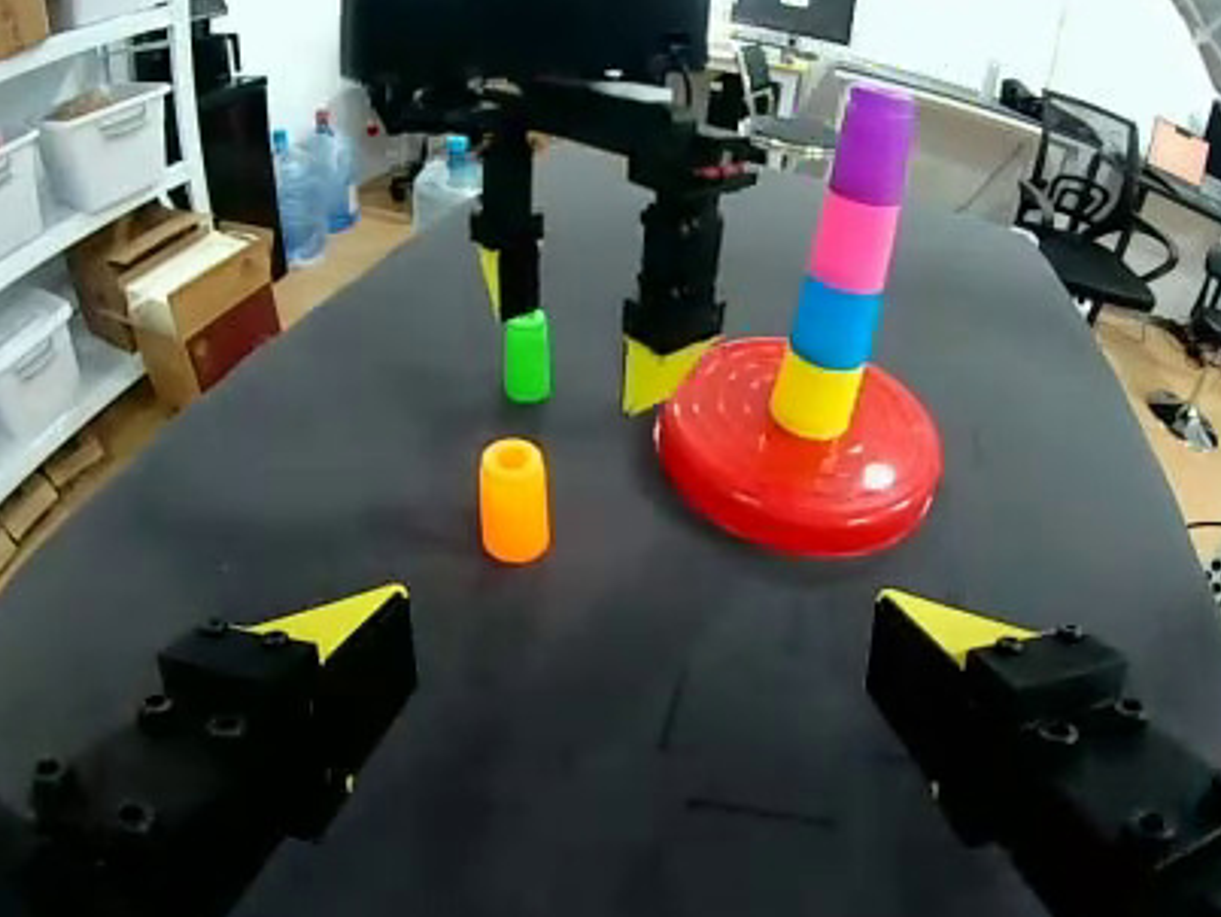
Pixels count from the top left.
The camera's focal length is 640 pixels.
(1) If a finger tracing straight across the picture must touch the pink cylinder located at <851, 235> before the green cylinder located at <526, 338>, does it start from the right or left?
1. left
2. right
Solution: 2.
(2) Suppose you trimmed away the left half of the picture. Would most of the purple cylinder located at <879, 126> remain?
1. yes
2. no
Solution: 1.
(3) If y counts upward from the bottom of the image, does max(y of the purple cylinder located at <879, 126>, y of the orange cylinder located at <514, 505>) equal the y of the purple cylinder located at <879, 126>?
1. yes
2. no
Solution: 1.
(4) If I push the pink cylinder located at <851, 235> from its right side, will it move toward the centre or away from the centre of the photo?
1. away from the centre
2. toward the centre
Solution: 2.
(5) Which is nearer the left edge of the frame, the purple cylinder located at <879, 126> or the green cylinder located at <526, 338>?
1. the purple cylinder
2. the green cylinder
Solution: 2.
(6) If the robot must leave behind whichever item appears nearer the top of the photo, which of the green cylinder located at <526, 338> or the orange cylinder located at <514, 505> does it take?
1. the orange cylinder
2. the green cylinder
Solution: 1.
